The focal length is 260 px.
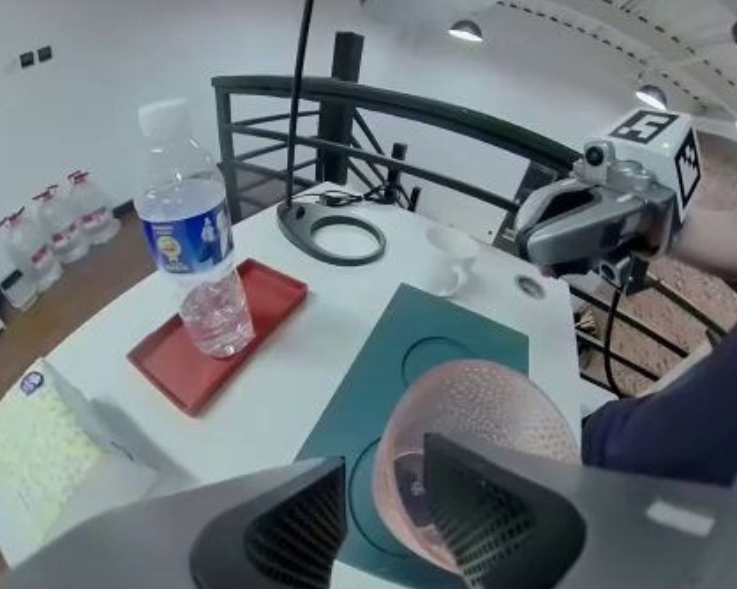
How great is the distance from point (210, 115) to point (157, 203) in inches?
111.10

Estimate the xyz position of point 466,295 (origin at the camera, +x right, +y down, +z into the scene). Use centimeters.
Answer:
(15.4, 0.0, 40.6)

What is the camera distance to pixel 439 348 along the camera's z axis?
0.755 ft

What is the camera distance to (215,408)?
22.2 centimetres

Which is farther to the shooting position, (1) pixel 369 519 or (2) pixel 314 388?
(2) pixel 314 388

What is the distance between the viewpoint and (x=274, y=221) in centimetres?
46.8

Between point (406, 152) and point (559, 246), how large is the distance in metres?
3.701

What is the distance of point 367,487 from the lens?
140mm

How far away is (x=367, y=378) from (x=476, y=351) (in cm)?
10.8

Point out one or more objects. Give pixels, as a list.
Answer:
- pink textured cup [494,404]

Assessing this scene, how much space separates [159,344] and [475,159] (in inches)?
143.38

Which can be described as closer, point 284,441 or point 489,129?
point 284,441

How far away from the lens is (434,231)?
1.219 feet

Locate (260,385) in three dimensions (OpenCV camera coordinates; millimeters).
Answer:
(-109, 90, 249)

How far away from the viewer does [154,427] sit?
0.193 metres

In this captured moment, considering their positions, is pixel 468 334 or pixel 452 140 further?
pixel 452 140

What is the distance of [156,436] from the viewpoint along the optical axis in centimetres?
18.8

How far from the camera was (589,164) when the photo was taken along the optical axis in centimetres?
18.4
